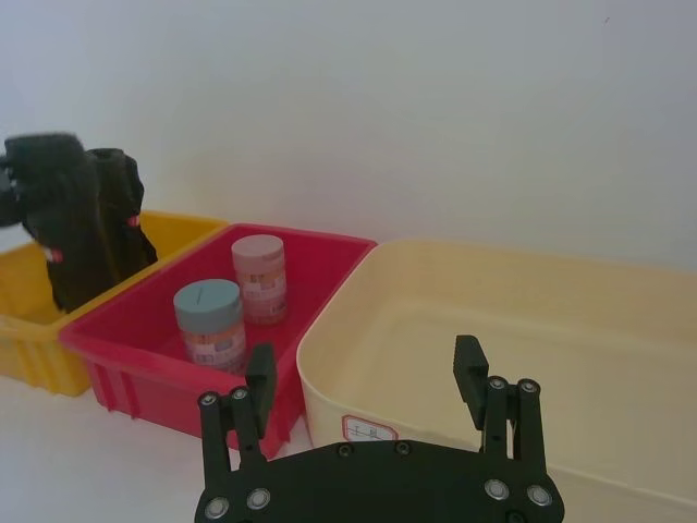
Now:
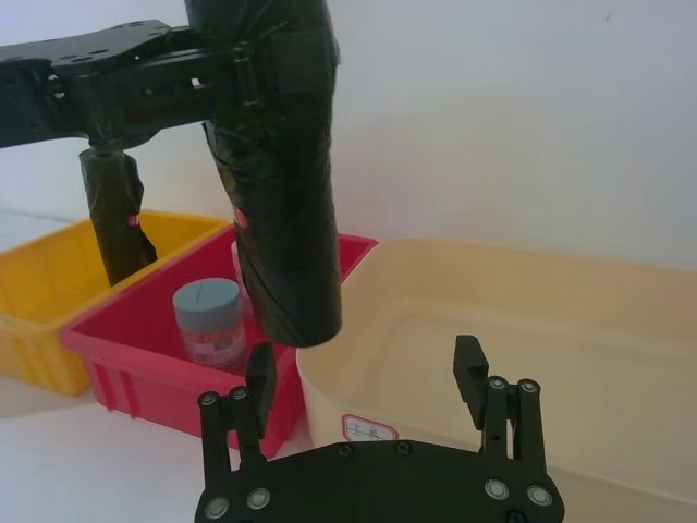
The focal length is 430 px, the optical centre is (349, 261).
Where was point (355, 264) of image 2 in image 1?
[355, 265]
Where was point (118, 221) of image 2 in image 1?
[117, 222]
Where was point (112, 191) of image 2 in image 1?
[112, 192]
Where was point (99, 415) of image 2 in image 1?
[100, 416]
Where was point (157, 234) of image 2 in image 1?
[157, 235]
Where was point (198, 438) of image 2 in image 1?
[198, 438]
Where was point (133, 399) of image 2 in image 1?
[133, 400]
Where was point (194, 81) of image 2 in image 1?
moved
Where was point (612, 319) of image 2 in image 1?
[611, 320]
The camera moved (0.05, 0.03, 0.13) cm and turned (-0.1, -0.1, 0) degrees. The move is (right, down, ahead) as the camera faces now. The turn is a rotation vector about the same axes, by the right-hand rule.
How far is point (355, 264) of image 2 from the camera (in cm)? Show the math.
Same point in image 1: (355, 265)
Lens distortion: small
With the camera's turn undone = (355, 265) rotated by (0.1, 0.1, 0) degrees = (356, 264)
Parallax in x = 356 - 355 = 1 px, too small to triangulate
Estimated depth ~ 38.5 cm
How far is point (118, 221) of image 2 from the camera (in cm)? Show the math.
Same point in image 1: (117, 222)
Lens distortion: small
With the camera's turn undone = (117, 222) rotated by (0.1, 0.1, 0) degrees = (118, 221)
Parallax in x = 118 - 118 = 0 px, too small to triangulate
Estimated depth ~ 44.0 cm
